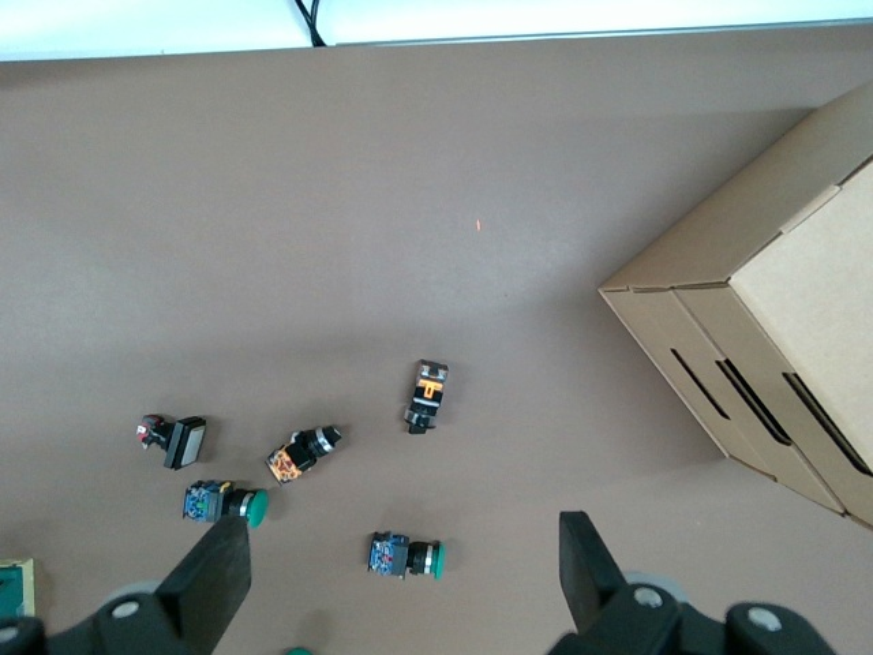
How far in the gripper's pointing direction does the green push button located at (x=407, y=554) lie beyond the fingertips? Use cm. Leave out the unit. 36.6
